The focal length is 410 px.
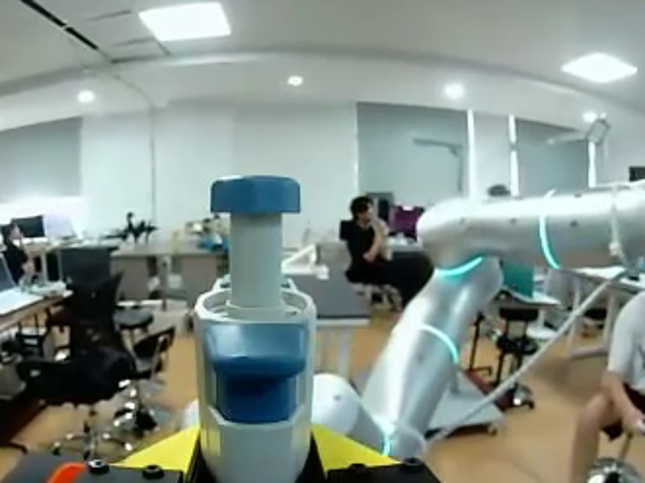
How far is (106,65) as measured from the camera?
3.287m

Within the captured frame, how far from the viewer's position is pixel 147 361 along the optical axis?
1.905 m

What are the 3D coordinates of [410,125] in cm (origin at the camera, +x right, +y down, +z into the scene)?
(122.4, -157.2, 542.7)

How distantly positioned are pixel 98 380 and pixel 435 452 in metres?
1.688

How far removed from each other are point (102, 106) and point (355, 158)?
3325 mm

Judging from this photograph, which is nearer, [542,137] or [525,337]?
[525,337]

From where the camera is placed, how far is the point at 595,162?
5.308 meters

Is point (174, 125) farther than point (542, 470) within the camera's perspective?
Yes

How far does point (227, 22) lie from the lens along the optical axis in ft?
8.940

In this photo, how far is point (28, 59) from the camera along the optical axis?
8.925 ft

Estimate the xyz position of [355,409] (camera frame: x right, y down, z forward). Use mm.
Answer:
(36, 162, 379)

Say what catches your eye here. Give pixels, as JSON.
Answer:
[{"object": "pipette", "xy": [252, 372]}]

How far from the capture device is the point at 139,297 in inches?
148.63

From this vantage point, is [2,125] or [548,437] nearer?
[548,437]

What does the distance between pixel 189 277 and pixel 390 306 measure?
2363 millimetres

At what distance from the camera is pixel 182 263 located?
379.1 cm

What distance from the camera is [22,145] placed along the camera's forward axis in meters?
4.762

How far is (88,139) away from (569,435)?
19.916 feet
